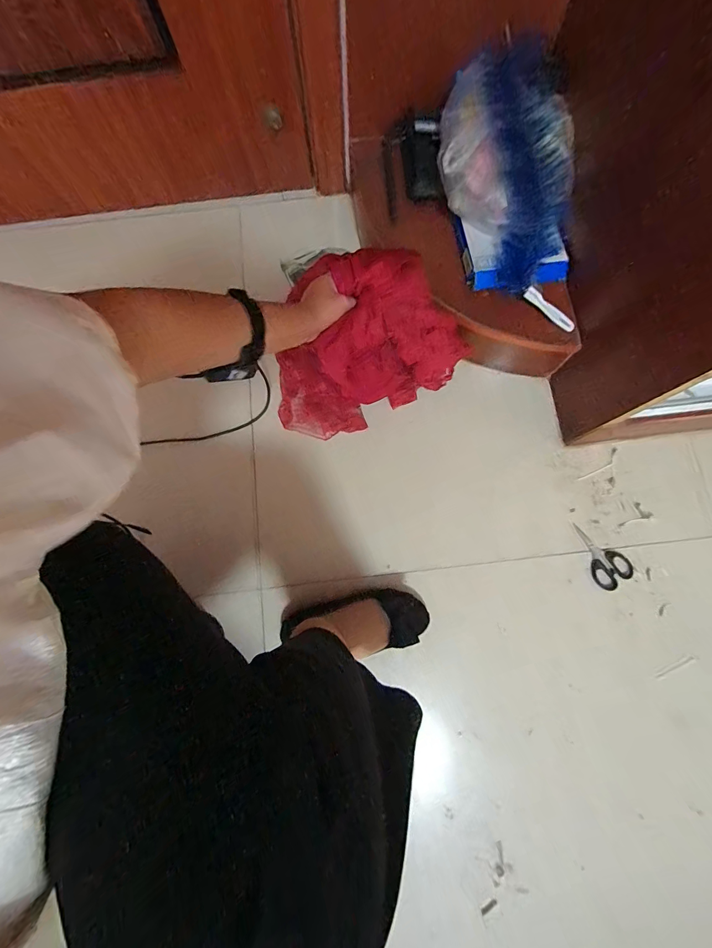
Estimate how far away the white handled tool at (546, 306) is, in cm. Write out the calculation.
Edge pixels: (526, 290), (571, 332)
Actual size across the view ≈ 10.1 cm
Size in pixels = √((571 - 526)² + (332 - 290)²) = 62 px
Focal length ≈ 360 px
Distance from the camera = focal length · actual size / size in pixels = 360 · 10.1 / 62 = 58.6 cm
